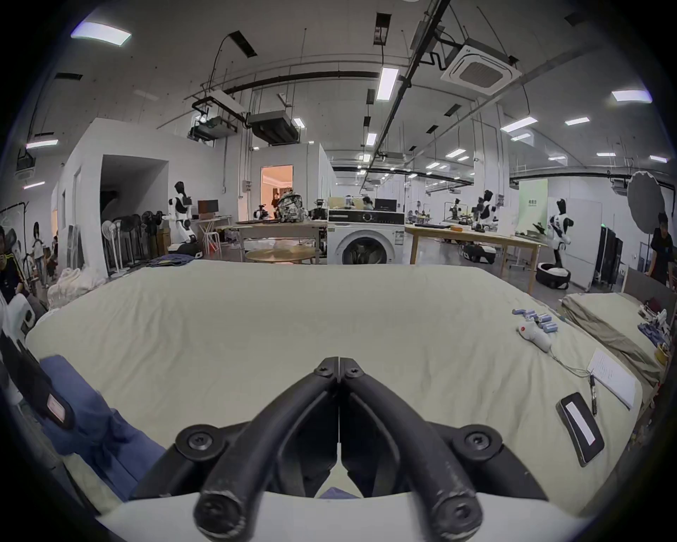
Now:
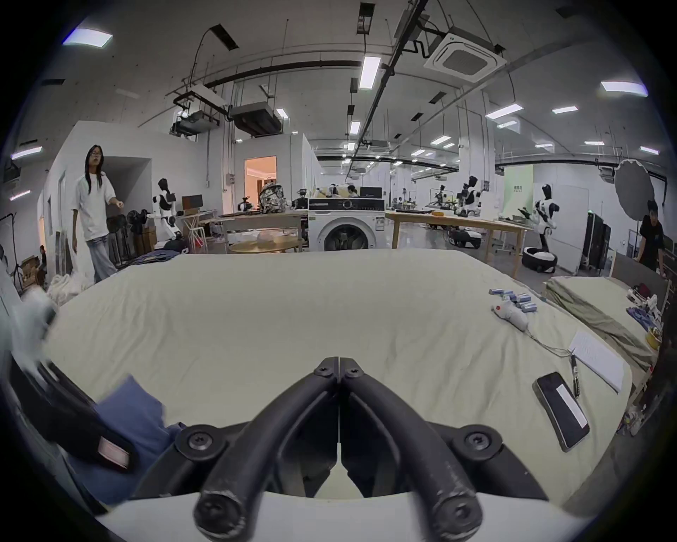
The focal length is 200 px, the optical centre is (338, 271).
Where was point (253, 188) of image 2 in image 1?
[269, 196]
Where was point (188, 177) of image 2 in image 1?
[204, 181]
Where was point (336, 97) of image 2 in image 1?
[353, 108]
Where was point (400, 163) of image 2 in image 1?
[415, 175]
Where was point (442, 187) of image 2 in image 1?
[457, 201]
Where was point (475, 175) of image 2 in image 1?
[490, 189]
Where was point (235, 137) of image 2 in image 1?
[252, 145]
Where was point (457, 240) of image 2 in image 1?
[471, 254]
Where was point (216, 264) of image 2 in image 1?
[234, 272]
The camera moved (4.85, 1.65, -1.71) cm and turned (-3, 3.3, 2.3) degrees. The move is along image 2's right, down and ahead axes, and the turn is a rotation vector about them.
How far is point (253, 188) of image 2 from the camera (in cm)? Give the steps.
Same point in image 1: (269, 196)
Lens distortion: too large to triangulate
Depth by eye ~ 623.5 cm
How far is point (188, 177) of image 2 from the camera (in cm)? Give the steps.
Same point in image 1: (204, 181)
Lens distortion: too large to triangulate
Depth by eye ~ 427.1 cm
